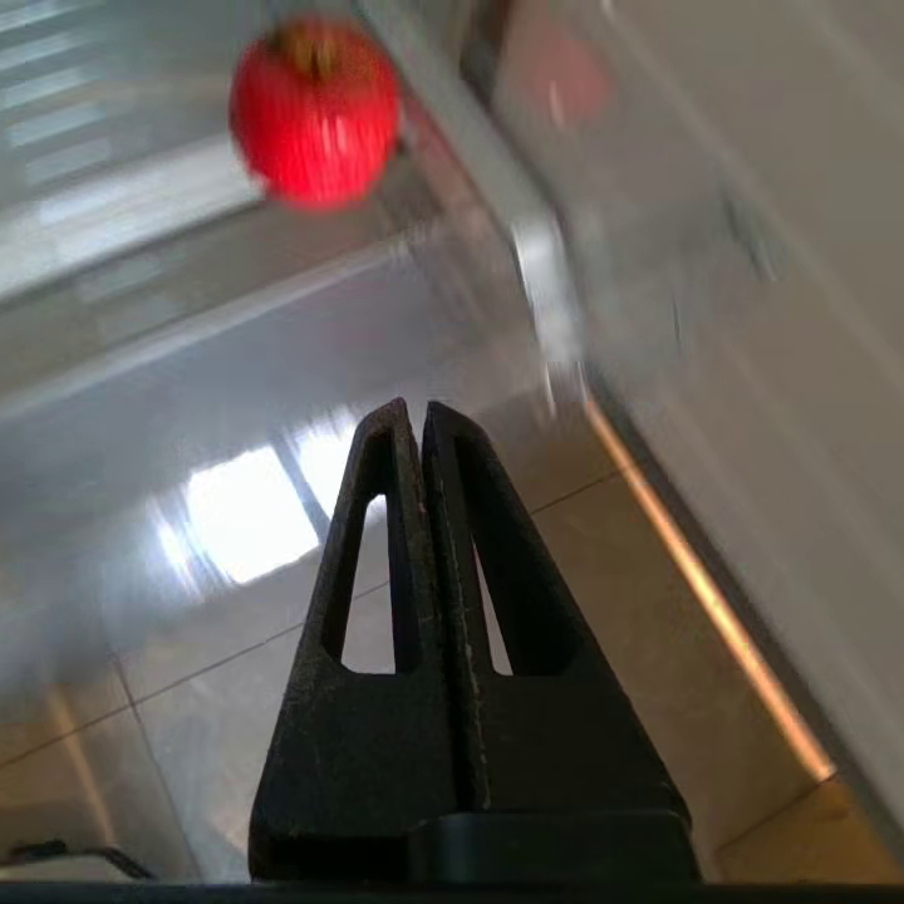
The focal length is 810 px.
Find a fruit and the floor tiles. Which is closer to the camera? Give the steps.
Fruit: at (315, 112), depth ≈ 34.6 cm
Floor tiles: at (221, 728), depth ≈ 110.7 cm
Compare the depths: 34.6 < 110.7
Closer: fruit
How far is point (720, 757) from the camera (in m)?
1.131
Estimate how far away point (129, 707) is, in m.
1.112
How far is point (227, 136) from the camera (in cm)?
43.4
